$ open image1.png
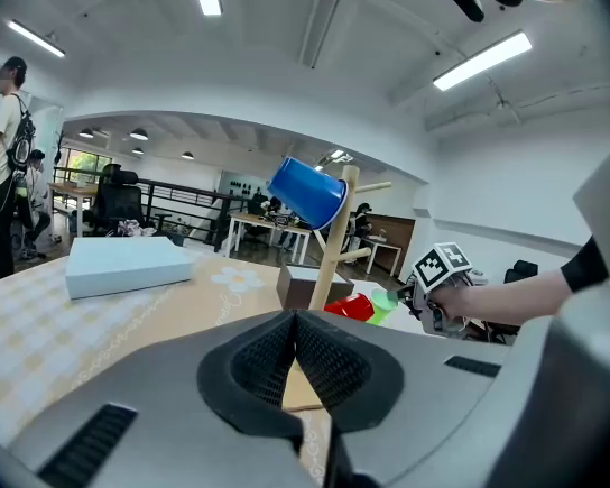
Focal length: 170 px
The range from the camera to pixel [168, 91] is 169cm.
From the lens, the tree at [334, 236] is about 22cm away.
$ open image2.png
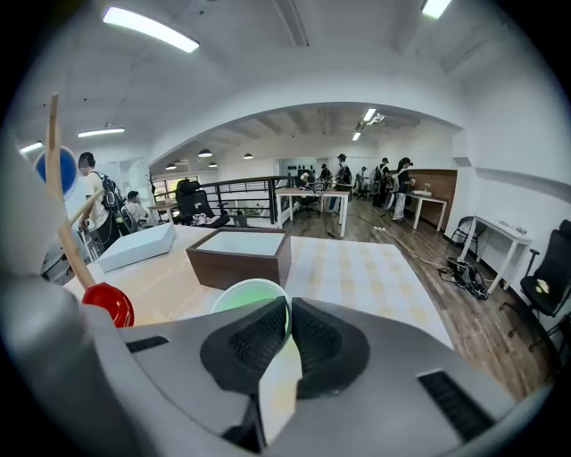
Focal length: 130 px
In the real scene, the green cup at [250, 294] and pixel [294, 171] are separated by 520cm, point to point.
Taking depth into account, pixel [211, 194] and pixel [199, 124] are 173cm apart.
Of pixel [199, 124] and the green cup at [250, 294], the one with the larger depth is pixel [199, 124].
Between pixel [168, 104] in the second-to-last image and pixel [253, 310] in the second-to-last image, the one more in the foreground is pixel [253, 310] in the second-to-last image.
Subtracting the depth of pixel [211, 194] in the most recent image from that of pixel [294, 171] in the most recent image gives 185cm.
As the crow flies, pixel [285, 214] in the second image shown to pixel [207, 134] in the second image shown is 275cm.
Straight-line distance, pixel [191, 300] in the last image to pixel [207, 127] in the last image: 361cm.
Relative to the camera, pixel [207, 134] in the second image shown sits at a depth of 254cm.
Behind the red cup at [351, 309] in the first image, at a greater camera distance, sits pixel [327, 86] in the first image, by 201cm.
